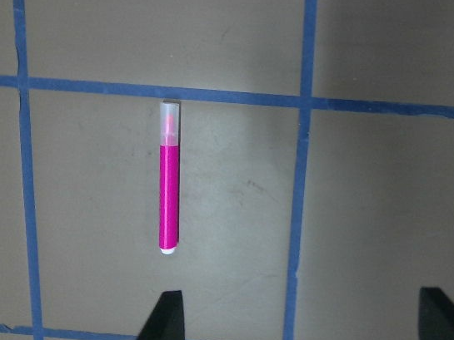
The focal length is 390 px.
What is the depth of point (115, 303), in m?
0.367
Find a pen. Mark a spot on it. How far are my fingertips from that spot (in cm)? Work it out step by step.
Where the fingertips would meet: pixel (298, 296), depth ≈ 16.0 cm
Pen: pixel (169, 145), depth ≈ 32.8 cm
Forward = object depth - fingertip depth = 32.8 - 16.0 = 16.8 cm
Right of the fingertips ≈ -9.7 cm
Down from the fingertips ≈ -6.9 cm
Straight-line distance = √(forward² + right² + down²) = √(16.8² + (-9.7)² + (-6.9)²) = 20.6 cm
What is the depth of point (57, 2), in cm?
31.5
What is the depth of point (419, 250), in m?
0.353
